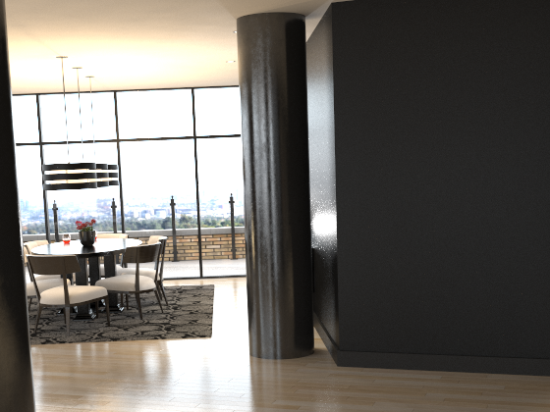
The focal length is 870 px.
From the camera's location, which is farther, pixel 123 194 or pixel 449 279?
pixel 123 194

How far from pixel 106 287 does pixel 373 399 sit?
428 centimetres

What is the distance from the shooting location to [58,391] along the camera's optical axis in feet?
20.1

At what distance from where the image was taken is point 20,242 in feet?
12.2

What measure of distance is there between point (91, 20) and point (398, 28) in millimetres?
2347

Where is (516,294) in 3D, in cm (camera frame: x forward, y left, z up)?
(624, -172, -64)

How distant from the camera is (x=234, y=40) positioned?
27.1 feet

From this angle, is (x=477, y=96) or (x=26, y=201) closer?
(x=477, y=96)

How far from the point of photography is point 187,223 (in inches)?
495

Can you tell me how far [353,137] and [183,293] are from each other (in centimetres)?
497

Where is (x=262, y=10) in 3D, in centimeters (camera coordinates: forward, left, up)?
(678, 10, 148)

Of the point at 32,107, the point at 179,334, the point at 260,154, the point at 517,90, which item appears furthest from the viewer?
the point at 32,107

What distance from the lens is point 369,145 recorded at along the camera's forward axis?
21.4 feet

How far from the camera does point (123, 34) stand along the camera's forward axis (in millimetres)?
7625

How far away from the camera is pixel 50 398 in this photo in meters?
5.94

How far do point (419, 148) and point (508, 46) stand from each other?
2.97 feet

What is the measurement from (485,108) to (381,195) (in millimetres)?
952

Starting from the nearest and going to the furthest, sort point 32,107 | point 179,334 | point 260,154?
point 260,154
point 179,334
point 32,107

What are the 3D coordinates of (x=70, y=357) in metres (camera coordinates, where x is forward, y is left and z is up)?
(7.32, 1.76, -1.30)

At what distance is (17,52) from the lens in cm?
838

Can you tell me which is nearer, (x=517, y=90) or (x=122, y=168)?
(x=517, y=90)

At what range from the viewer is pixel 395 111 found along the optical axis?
6.46 metres

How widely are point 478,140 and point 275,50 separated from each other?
173 cm
